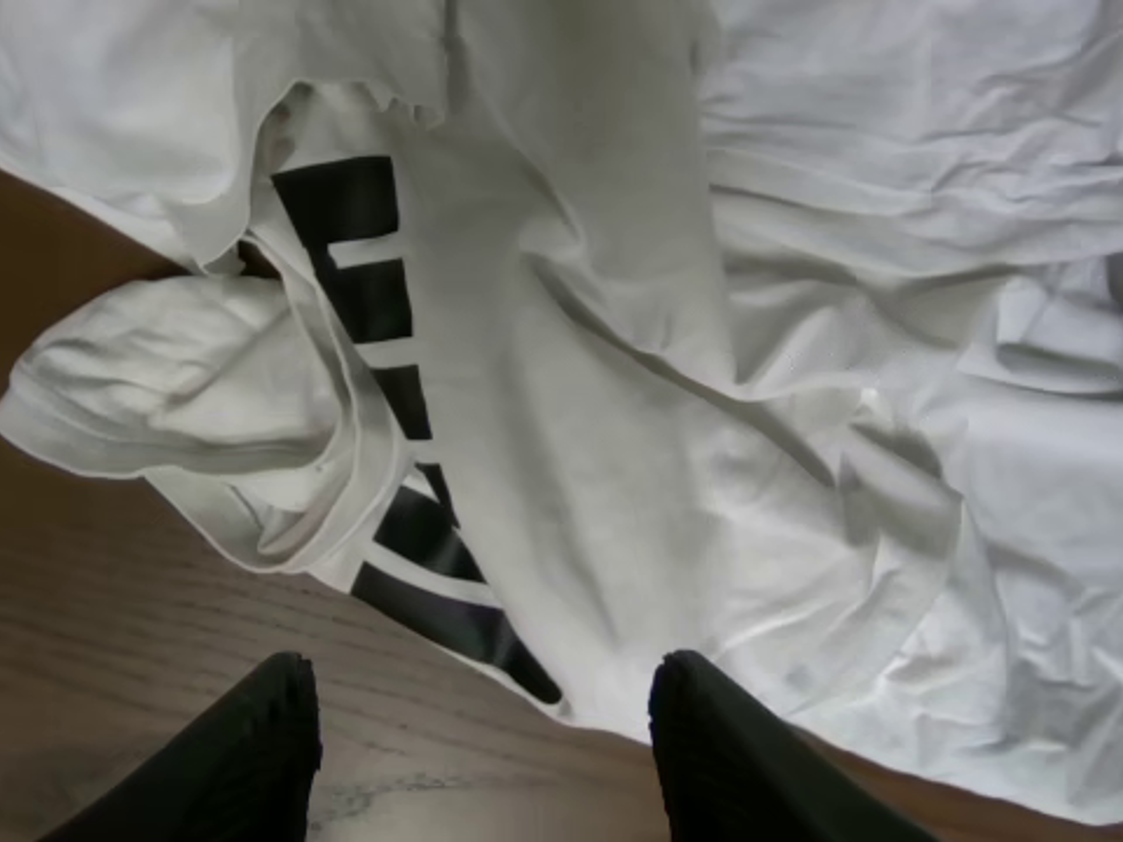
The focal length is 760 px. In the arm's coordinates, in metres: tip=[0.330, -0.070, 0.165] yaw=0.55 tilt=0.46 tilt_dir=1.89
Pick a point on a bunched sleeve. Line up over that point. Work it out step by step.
Bunched sleeve: pixel (178, 387)
Going straight down, the gripper lands at: (432, 519)
Error right in the picture ≈ -0.082 m
Error up in the picture ≈ 0.043 m
Picture right, in the arm's axes = (cos(yaw), sin(yaw)) = (cos(0.55), sin(0.55)) = (0.853, 0.523)
Picture up, in the arm's axes = (-sin(yaw), cos(yaw)) = (-0.523, 0.853)
Move = error right · picture right + error up · picture up = -0.082 · (0.853, 0.523) + 0.043 · (-0.523, 0.853) = (-0.092, -0.006) m
New position = tip + move = (0.330, -0.070) + (-0.092, -0.006) = (0.238, -0.076) m
Distance to move = √((-0.092)² + (-0.006)²) = 0.092 m
Lined up before moving (within 0.02 m)? 0.092 ≥ 0.02, so no
